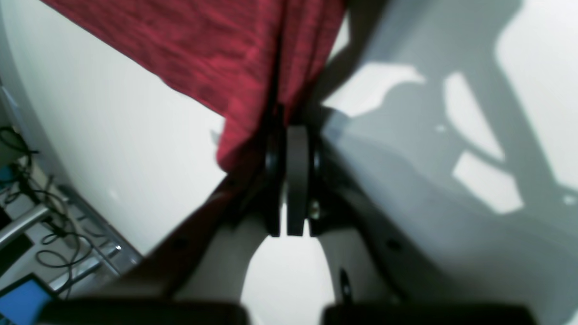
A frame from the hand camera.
The 3D distance between the spot at pixel (379, 293) and the spot at pixel (226, 56) comes to 113 millimetres.
The z-distance from the camera to the spot at pixel (441, 143) is 87 millimetres.
Looking through the camera, the spot at pixel (226, 56) is about 121 millimetres away.
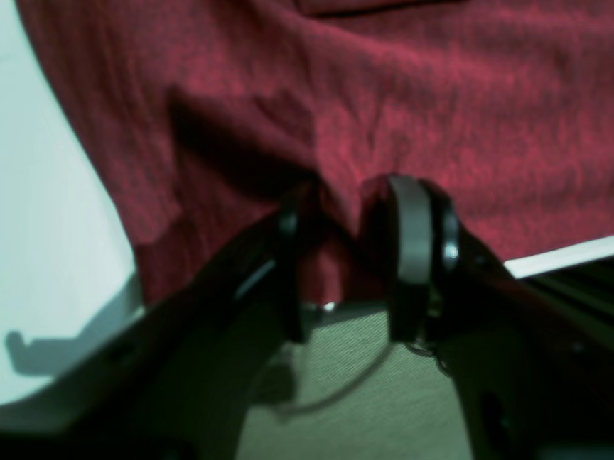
The 3D distance between the spot at pixel (172, 39) and the spot at pixel (106, 276) comes to 72 millimetres.
The z-distance from the camera to the spot at pixel (545, 118) is 133 millimetres.
Looking through the camera, the spot at pixel (411, 99) is about 123 millimetres away.
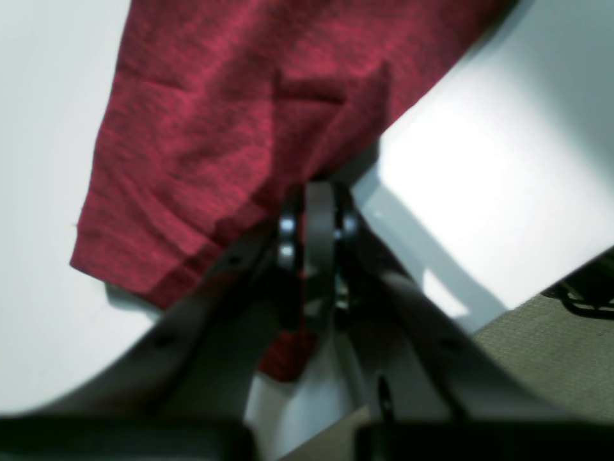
The 3D distance between the spot at pixel (448, 116) and the spot at pixel (573, 70) comes to 39 millimetres.
The z-distance from the camera to the spot at pixel (431, 342) is 62 millimetres.
Looking through the camera, the spot at pixel (448, 116) is about 119 millimetres away.
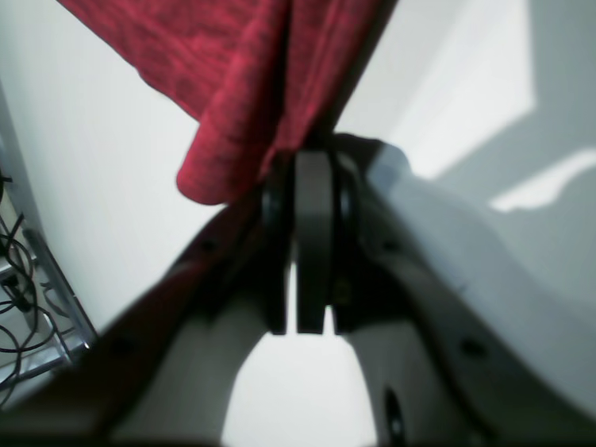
The 3D distance between the spot at pixel (371, 102) and the spot at pixel (507, 418) comes to 73 millimetres.
The z-distance from the camera to the spot at pixel (402, 379) is 74 millimetres.
Looking through the camera, the spot at pixel (507, 418) is about 52 millimetres away.
